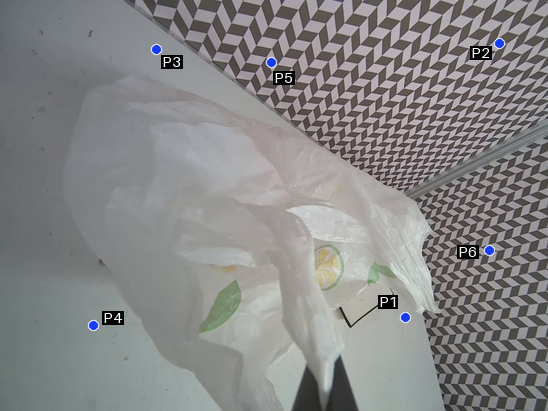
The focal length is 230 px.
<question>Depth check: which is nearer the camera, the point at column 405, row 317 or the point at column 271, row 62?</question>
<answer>point at column 271, row 62</answer>
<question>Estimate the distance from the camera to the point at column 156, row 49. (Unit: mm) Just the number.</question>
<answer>428</answer>
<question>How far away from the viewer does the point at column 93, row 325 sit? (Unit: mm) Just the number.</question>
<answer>244</answer>
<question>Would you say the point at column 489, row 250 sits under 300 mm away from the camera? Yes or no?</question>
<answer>No.</answer>
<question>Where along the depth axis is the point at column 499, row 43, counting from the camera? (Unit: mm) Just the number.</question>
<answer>425</answer>
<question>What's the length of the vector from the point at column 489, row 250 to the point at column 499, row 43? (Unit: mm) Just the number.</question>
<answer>511</answer>
